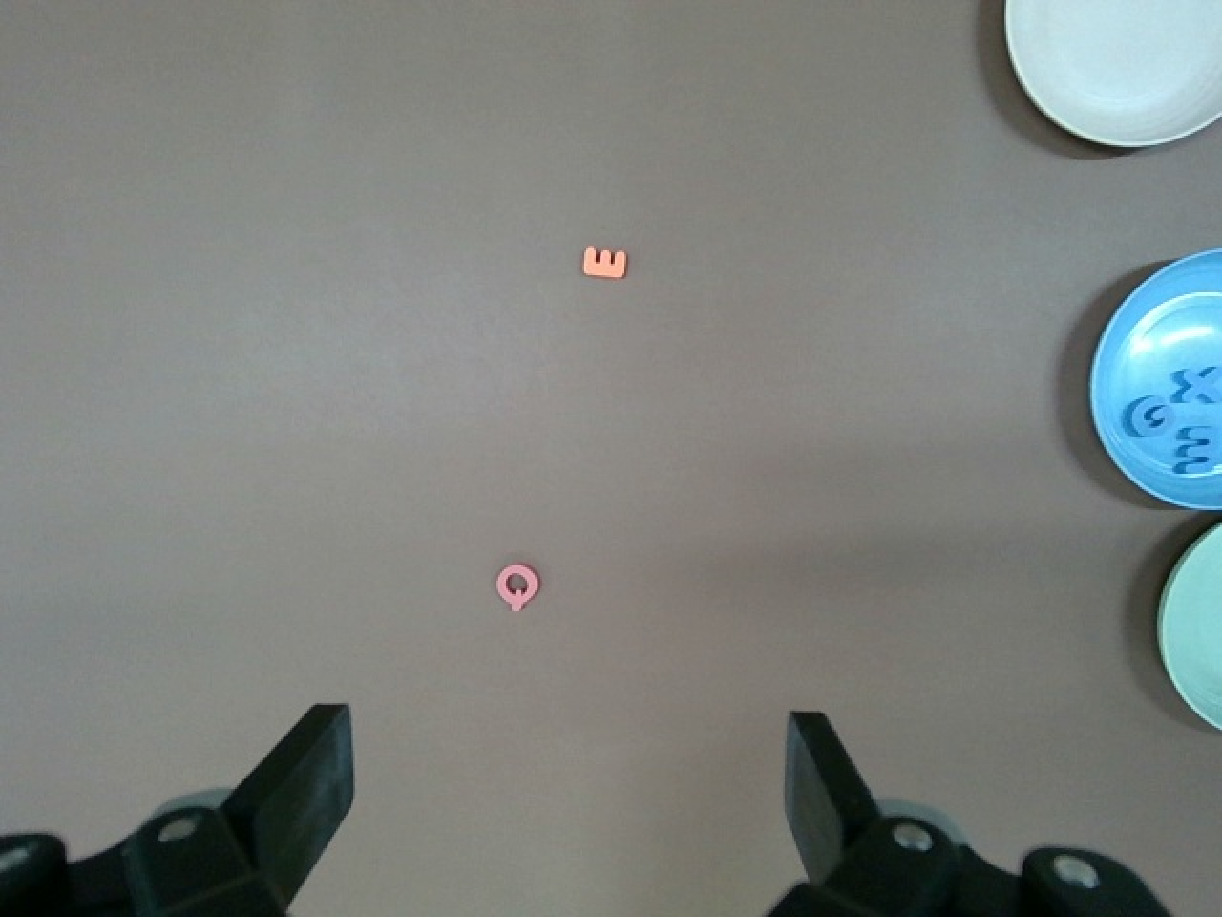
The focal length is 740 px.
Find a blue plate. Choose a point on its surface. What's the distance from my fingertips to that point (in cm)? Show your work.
Where the fingertips would meet: pixel (570, 746), depth ≈ 16.4 cm
Blue plate: pixel (1156, 373), depth ≈ 57.7 cm
Forward = object depth - fingertip depth = 57.7 - 16.4 = 41.3 cm
Right of the fingertips ≈ 43.5 cm
Down from the fingertips ≈ -13.6 cm
Straight-line distance = sqrt(forward^2 + right^2 + down^2) = sqrt(41.3^2 + 43.5^2 + (-13.6)^2) = 61.5 cm
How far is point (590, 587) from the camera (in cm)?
60.9
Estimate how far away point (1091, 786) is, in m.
0.62
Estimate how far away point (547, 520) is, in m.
0.60
